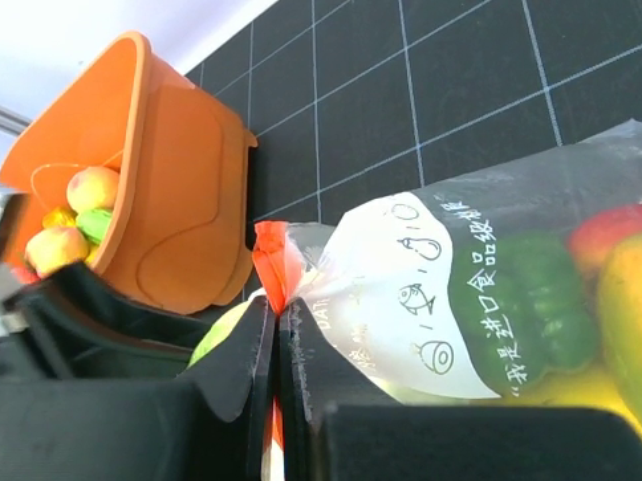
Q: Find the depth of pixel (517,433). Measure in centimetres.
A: Approximately 3.5 cm
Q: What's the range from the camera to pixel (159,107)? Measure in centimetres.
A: Approximately 46.5 cm
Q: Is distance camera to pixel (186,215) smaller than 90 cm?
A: Yes
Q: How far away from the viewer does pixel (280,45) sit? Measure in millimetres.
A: Approximately 623 mm
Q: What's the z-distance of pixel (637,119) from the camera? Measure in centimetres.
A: Approximately 33.5 cm
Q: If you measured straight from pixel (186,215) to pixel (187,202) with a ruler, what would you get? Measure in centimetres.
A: Approximately 1.3 cm
